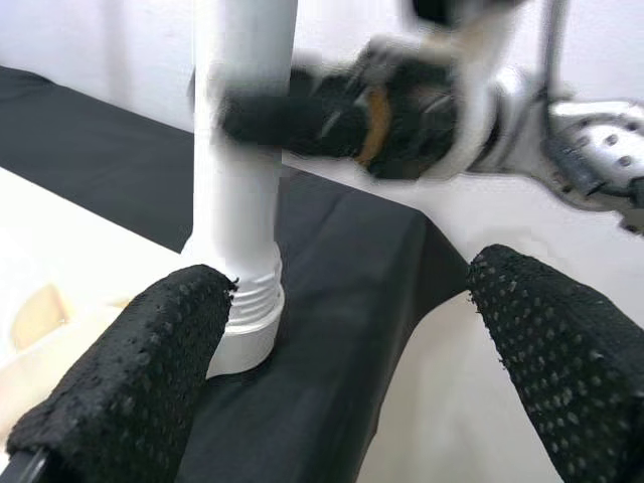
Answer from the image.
- point <369, 274> observed depth: 39 cm
- point <613, 204> observed depth: 23 cm
- point <403, 282> observed depth: 40 cm
- point <598, 429> observed depth: 6 cm
- point <210, 427> observed depth: 24 cm
- point <323, 245> observed depth: 42 cm
